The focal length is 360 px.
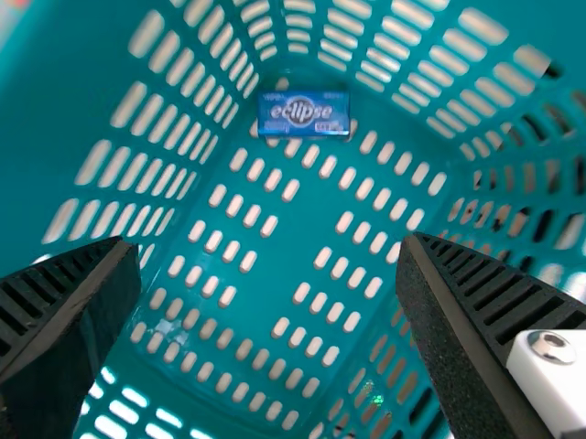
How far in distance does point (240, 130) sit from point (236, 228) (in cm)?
8.7

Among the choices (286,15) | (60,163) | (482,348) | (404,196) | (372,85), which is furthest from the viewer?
(404,196)

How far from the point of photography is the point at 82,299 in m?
0.085

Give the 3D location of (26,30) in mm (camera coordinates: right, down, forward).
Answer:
(-86, -59, 114)

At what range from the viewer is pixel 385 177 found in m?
0.318

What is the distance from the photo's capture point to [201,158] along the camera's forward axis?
28.0cm

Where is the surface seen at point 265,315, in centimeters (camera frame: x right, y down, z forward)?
(-2.5, 9.2, 32.5)

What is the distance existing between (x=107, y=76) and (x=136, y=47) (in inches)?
0.75

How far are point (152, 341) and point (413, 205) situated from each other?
268mm

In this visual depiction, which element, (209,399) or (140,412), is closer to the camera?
(140,412)

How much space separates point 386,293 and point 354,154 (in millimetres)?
128

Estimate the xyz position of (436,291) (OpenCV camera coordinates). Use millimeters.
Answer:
(36, 19, 89)

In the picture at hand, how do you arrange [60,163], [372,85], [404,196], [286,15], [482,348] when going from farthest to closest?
1. [404,196]
2. [372,85]
3. [286,15]
4. [60,163]
5. [482,348]

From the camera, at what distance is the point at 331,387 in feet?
1.061

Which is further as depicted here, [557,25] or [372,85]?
[372,85]

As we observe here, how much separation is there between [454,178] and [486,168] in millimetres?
41

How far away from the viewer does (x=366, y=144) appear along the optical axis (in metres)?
0.316

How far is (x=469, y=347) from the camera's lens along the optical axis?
0.072 meters

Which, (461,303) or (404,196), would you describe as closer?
(461,303)

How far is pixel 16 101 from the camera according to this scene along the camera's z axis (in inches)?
4.80

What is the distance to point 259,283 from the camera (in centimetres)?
32.3

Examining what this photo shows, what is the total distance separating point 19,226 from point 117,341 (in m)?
0.203

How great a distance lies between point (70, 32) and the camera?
0.411ft
